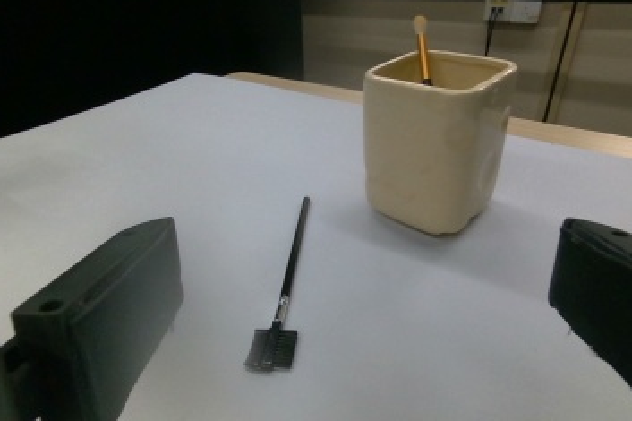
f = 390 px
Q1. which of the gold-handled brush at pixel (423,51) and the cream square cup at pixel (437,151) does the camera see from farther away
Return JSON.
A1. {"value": "gold-handled brush"}

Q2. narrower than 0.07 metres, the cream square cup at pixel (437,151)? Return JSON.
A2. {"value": false}

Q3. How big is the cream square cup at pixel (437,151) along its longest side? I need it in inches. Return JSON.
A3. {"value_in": 5.3}

